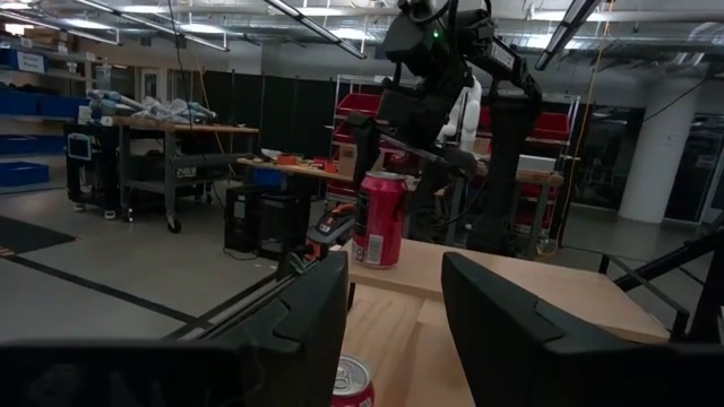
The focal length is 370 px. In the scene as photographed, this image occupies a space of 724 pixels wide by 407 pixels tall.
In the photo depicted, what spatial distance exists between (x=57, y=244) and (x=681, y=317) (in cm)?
367.0

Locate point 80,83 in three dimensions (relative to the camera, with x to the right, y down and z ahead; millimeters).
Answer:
(-3749, -1638, 4795)

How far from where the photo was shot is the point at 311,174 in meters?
3.038

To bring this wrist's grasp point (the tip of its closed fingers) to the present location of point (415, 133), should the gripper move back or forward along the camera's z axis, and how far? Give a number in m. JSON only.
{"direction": "forward", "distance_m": 0.349}

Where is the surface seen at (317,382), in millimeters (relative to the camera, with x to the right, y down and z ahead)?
(-9, 33, 69)

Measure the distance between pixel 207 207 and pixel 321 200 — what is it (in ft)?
5.086

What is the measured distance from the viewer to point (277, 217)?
3.045 metres

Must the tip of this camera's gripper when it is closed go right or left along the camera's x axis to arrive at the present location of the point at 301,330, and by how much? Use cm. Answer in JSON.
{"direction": "left", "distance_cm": 2.1}

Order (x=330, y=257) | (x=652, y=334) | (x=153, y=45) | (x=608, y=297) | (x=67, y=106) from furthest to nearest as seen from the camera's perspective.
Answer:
(x=153, y=45), (x=67, y=106), (x=608, y=297), (x=652, y=334), (x=330, y=257)

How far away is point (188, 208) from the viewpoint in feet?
13.549

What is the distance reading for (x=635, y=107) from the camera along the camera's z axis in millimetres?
4554

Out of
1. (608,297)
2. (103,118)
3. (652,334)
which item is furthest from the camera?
(103,118)

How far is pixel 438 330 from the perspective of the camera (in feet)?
2.066

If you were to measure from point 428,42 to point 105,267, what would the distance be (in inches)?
115.41

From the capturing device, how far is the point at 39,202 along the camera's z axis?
3796 millimetres

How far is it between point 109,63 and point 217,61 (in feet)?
4.449

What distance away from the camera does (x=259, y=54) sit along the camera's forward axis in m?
5.170

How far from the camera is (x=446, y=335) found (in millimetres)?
620

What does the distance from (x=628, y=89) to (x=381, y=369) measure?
17.939 feet

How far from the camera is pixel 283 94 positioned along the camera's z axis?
4813 mm

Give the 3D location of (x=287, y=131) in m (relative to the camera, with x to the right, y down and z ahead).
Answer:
(-0.996, -0.979, 4.771)

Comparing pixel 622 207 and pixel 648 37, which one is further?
pixel 622 207

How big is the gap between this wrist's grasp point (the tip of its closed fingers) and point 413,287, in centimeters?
35.1

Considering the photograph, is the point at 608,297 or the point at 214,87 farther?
the point at 214,87

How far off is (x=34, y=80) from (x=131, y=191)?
2.552 metres

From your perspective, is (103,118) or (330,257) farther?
(103,118)

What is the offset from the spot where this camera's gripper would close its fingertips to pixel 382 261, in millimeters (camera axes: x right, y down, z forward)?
(15, 55, 383)
